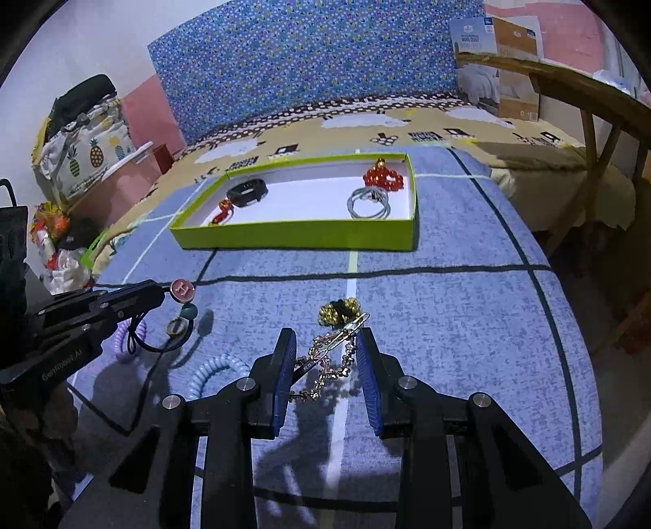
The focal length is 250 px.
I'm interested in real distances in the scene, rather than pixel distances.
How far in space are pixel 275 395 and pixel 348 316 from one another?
10.1 centimetres

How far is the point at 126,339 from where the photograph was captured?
0.195 meters

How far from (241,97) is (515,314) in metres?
1.524

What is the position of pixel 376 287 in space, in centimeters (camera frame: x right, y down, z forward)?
(4.0, 1.1, 18.6)

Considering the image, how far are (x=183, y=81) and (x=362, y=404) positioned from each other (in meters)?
1.695

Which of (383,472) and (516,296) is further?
(516,296)

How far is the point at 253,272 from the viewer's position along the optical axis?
223 millimetres

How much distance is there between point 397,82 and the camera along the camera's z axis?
3.368 feet

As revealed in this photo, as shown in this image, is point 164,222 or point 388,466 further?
point 164,222

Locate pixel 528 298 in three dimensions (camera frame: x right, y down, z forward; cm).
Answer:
(15.7, 2.0, 14.4)

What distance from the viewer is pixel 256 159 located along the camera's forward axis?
2.248ft

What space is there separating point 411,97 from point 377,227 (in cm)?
132.3

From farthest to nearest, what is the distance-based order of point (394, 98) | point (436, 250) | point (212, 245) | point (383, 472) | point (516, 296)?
1. point (394, 98)
2. point (212, 245)
3. point (436, 250)
4. point (516, 296)
5. point (383, 472)

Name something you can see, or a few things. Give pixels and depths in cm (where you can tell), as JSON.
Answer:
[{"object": "teal bead", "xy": [188, 312], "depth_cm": 17.7}, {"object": "pink button charm", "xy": [182, 288], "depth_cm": 17.1}, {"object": "pale blue coil tie", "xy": [214, 368]}, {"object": "gold chain hair clip", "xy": [332, 352]}, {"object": "lilac coil tie", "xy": [125, 337]}]

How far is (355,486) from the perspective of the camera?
0.095m

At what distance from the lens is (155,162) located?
1.020 m

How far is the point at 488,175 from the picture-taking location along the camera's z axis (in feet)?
0.901

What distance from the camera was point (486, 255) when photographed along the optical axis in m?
0.182
